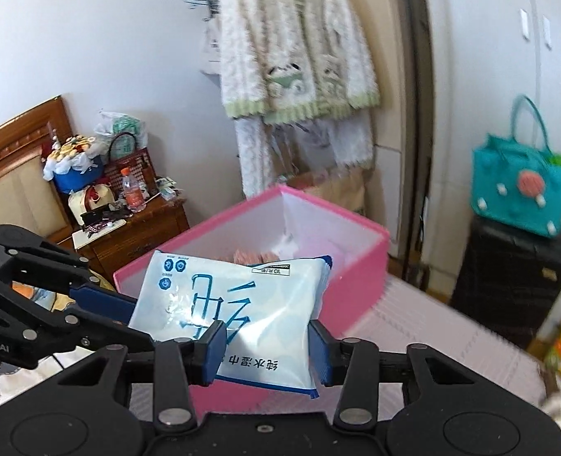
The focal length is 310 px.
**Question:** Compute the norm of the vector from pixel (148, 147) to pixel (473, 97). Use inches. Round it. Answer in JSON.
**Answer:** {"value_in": 51}

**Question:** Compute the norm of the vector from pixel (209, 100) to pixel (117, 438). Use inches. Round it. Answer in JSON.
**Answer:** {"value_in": 59}

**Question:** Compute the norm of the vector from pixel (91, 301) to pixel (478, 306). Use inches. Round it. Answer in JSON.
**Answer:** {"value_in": 38}

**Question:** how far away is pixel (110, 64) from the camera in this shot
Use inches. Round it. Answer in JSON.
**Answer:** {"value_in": 40}

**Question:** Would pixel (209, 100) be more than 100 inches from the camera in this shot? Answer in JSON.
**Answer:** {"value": false}

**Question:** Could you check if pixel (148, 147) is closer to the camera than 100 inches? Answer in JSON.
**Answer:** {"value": true}

